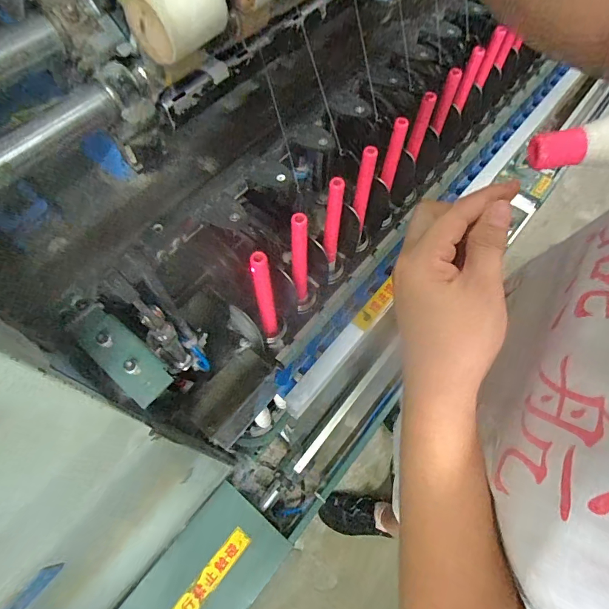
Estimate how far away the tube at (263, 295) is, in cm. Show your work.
Endpoints: (256, 251), (270, 339)
Actual size: about 11.2 cm
Size in the image = sqrt((270 - 256)^2 + (339 - 251)^2) = 89 px
Focal length: about 390 px
Distance from the camera = focal length * actual size / size in the image = 390 * 11.2 / 89 = 49.1 cm
